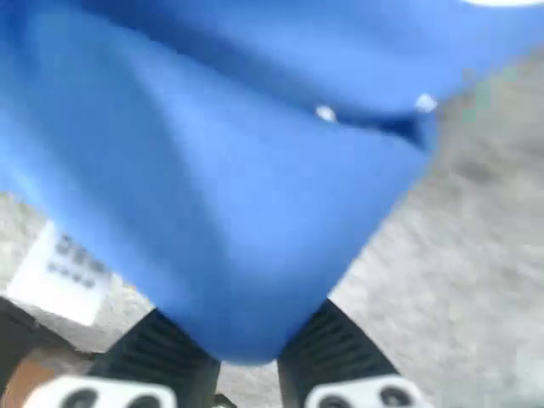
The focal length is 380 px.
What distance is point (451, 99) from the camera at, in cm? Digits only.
12.4
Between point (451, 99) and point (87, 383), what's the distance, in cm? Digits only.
12.5
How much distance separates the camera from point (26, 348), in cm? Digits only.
23.8
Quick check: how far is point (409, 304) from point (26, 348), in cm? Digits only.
23.0
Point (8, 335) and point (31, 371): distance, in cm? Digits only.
4.2
